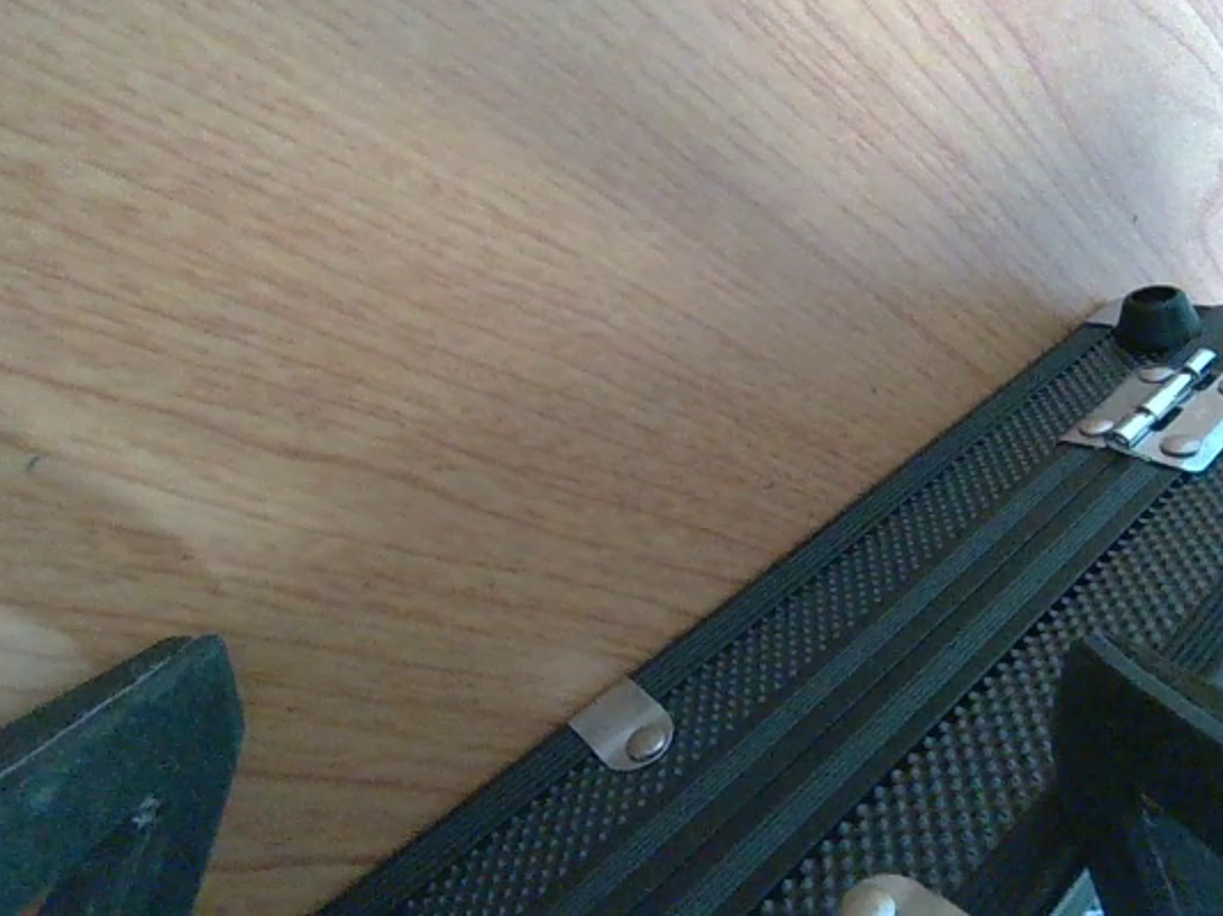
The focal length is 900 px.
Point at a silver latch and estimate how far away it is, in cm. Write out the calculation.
Position in the image: (627, 726)
Edge pixels: (596, 756), (654, 703)
Size in pixels = √((654 − 596)² + (756 − 703)²) = 79 px
True size ≈ 1.1 cm
Distance = focal length × true size / size in pixels = 900 × 1.1 / 79 = 12.5 cm
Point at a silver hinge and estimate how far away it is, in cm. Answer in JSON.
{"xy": [1173, 416], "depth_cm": 15.2}
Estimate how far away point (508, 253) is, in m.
0.11
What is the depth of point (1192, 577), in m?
0.12
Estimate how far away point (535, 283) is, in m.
0.12
